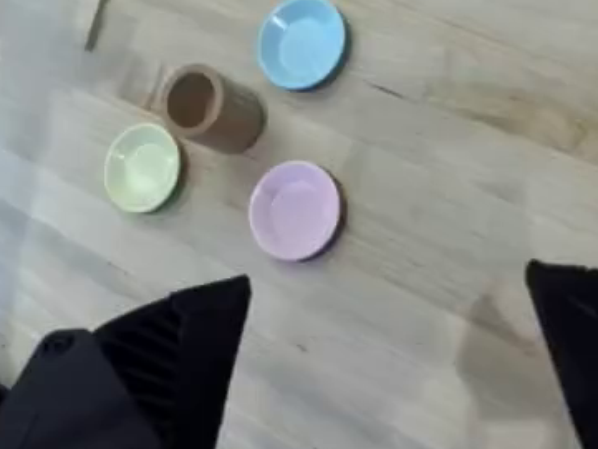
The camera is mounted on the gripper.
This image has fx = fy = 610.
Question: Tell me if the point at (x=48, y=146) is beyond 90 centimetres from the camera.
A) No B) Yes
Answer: A

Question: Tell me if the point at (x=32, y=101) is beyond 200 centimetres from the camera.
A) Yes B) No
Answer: B

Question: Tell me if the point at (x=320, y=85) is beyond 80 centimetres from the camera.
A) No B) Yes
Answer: A

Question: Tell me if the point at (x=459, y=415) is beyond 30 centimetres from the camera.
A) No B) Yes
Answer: B

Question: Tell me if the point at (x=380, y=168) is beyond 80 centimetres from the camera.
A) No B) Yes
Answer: A

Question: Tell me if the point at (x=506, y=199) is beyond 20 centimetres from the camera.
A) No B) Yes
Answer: B

